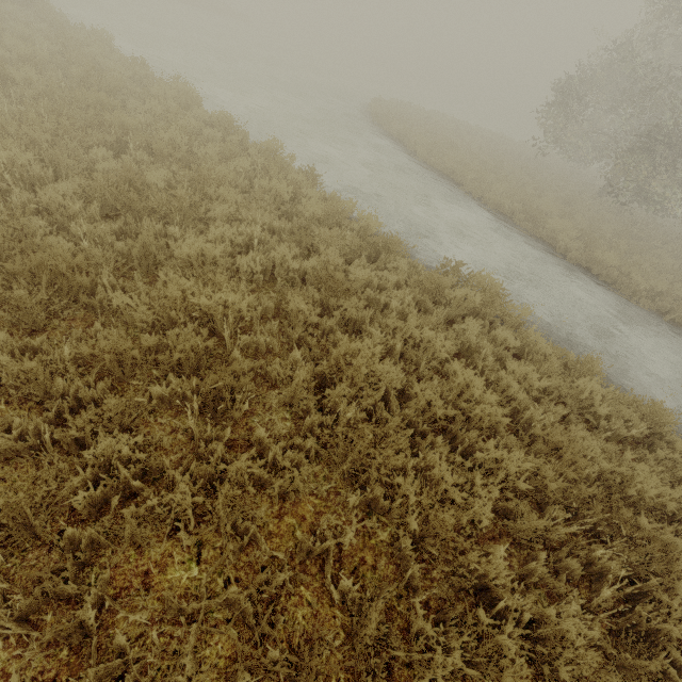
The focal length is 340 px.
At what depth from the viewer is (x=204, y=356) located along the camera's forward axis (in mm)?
3641

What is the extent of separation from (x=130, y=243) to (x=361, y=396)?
3.46 meters

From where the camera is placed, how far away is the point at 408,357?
15.6ft

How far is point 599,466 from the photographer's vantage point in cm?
429

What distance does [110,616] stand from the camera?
2238 mm

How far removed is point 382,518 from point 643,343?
883cm

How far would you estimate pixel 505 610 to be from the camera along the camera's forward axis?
2.91 m

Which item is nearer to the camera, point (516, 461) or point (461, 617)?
point (461, 617)

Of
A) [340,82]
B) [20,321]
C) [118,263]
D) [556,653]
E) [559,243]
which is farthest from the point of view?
[340,82]

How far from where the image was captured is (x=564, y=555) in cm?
334

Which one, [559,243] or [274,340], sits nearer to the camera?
[274,340]

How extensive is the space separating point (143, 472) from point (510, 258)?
10.3m

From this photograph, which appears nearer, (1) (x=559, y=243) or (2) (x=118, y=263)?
(2) (x=118, y=263)

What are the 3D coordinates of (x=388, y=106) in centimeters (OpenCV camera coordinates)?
(301, -1493, 2167)

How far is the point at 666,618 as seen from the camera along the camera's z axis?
3248 mm

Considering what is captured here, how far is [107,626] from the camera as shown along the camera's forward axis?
2.20 metres

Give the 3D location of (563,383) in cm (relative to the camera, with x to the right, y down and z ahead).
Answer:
(323, 61, 495)

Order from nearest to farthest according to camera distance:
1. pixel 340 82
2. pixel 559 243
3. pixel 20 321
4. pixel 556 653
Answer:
pixel 556 653 < pixel 20 321 < pixel 559 243 < pixel 340 82

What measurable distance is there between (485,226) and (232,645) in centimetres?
1222

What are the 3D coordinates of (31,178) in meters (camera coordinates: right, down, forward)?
(-4.45, -2.34, 4.90)

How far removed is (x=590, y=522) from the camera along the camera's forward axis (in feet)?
12.2

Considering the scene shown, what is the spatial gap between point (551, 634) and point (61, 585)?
351cm
